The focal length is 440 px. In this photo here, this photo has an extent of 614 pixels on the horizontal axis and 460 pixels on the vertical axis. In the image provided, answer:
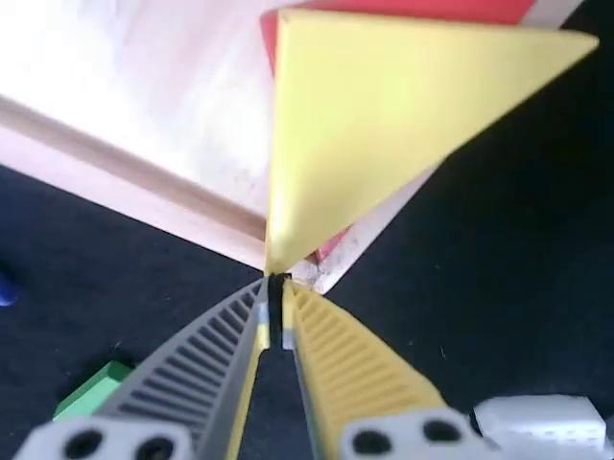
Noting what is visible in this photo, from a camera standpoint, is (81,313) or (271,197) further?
(81,313)

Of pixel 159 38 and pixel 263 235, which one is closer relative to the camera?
pixel 159 38

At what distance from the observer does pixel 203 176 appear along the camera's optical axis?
0.391 feet

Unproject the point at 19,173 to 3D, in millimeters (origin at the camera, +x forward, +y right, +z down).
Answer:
(117, -74, -13)

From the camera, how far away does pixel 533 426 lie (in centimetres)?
19.8

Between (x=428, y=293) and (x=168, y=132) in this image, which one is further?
(x=428, y=293)

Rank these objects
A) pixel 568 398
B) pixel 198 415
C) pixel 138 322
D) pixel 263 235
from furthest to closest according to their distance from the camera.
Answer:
pixel 568 398, pixel 138 322, pixel 263 235, pixel 198 415

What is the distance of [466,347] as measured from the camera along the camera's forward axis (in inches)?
7.12

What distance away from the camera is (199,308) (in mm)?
151

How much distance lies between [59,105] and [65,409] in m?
0.117

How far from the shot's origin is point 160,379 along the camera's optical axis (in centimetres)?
8.7

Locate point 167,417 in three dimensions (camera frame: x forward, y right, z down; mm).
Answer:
(79, -23, 35)

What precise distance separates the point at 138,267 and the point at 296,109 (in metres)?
0.073

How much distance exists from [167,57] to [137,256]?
0.206ft

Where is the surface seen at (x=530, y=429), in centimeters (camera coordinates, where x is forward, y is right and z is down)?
(19.7, 10.5, 9.3)

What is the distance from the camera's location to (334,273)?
14.6 centimetres

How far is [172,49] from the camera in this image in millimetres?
101

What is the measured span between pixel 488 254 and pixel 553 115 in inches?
1.98

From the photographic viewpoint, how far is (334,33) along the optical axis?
99 mm

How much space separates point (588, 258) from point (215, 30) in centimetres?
15.0

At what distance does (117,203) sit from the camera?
119mm

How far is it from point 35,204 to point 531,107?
14.2 centimetres

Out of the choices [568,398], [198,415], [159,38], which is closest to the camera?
[198,415]
